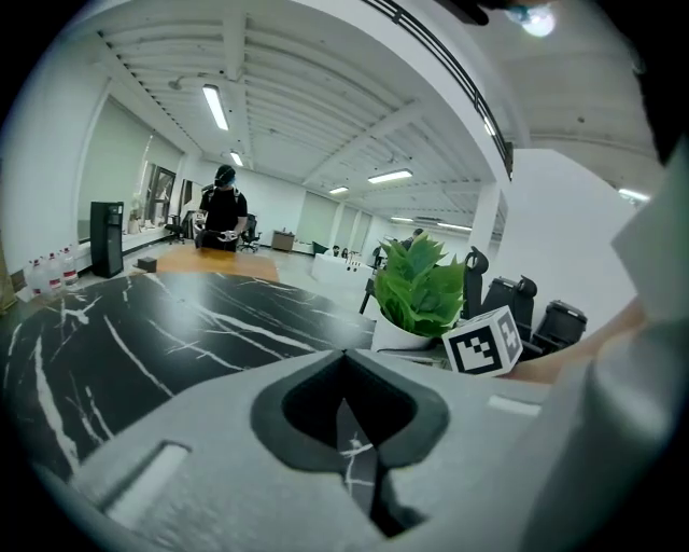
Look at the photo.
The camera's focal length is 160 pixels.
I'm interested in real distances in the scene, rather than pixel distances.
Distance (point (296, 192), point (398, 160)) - 349 cm
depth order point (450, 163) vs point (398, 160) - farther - point (398, 160)
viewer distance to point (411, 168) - 274 cm
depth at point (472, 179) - 222 cm
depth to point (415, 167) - 266 cm
